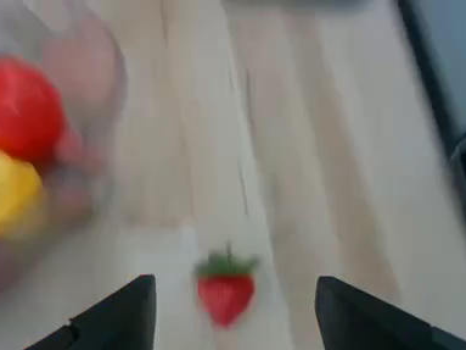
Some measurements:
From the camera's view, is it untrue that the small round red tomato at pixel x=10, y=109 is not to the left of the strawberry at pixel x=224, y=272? Yes.
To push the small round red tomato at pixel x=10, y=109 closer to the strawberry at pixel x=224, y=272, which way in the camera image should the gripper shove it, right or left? Right.
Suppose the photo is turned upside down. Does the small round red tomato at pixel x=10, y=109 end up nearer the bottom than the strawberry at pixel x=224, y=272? Yes.
